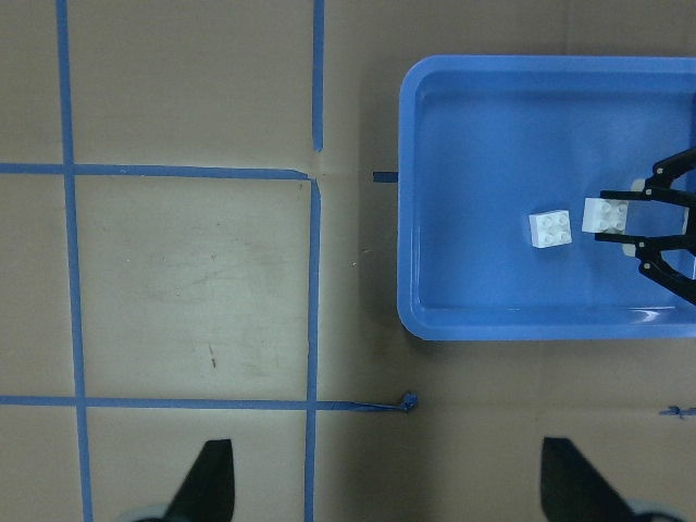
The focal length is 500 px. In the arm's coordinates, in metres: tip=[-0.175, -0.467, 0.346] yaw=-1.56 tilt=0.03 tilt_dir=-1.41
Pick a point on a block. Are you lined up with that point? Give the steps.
Block: pixel (549, 227)
Spot straight below the gripper: (354, 281)
Error right in the image ≈ 0.190 m
Error up in the image ≈ 0.051 m
Image right, in the arm's axes = (cos(yaw), sin(yaw)) = (cos(-1.56), sin(-1.56)) = (0.011, -1.000)
Image up, in the arm's axes = (-sin(yaw), cos(yaw)) = (1.000, 0.011)
Move = error right × image right + error up × image up = 0.190 × (0.011, -1.000) + 0.051 × (1.000, 0.011) = (0.053, -0.189) m
Goal = tip + move = (-0.175, -0.467) + (0.053, -0.189) = (-0.122, -0.656) m
Length of the move = √(0.053² + (-0.189)²) = 0.196 m
Lined up (within 0.02 m)? 0.196 ≥ 0.02, so no
